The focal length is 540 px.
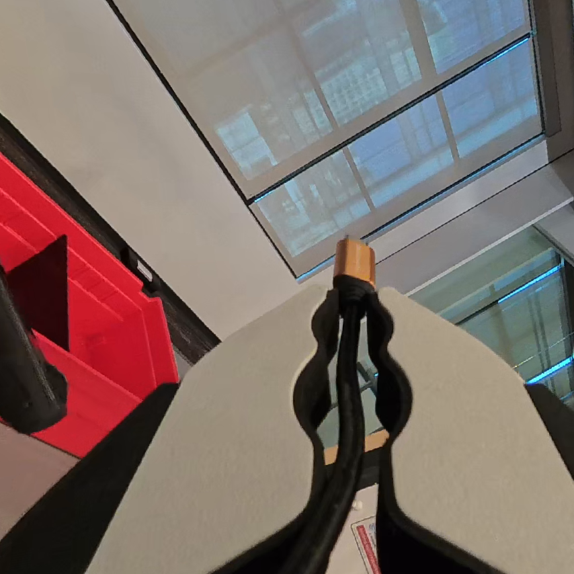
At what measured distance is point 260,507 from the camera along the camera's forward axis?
0.072 metres

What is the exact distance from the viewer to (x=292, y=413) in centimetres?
8.9

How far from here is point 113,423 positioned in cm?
53.6

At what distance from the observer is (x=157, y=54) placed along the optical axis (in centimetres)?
285.9

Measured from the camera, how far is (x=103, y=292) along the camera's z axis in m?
0.683

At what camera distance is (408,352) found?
0.330ft

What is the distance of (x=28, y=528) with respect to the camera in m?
0.074

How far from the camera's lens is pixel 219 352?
106mm
